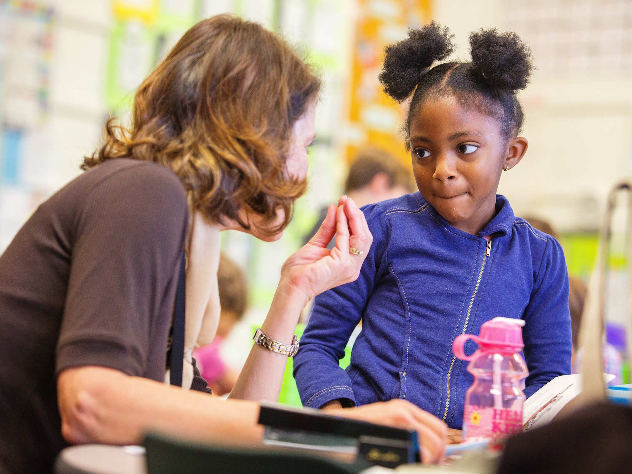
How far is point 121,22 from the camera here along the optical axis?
3.37m

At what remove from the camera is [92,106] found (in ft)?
10.8

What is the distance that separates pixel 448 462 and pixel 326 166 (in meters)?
3.89

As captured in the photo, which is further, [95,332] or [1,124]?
[1,124]

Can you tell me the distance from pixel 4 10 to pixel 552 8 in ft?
14.0

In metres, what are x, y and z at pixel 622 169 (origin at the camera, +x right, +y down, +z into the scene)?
(2.44, -0.54, 5.35)

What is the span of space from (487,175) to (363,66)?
3.71 m

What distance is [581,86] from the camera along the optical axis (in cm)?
551

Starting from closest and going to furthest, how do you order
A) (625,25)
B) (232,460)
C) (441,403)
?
(232,460)
(441,403)
(625,25)

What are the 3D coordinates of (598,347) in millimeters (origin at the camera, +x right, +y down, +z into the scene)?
(280, 110, 666)

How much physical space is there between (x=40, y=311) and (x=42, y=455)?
0.19 meters

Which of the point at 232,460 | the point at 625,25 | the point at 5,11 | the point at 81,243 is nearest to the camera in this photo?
the point at 232,460

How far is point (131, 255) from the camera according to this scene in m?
0.84

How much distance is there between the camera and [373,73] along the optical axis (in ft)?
16.0

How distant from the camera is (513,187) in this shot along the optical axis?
18.6 feet

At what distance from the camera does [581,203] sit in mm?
5378

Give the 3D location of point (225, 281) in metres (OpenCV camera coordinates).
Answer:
(-0.41, 0.20, 3.07)

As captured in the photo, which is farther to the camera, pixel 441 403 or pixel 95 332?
pixel 441 403

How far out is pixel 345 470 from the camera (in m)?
0.58

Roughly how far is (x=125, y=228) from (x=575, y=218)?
5103 millimetres

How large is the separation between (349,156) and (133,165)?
153 inches

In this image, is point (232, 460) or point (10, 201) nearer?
point (232, 460)

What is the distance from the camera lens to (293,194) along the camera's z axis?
1110mm
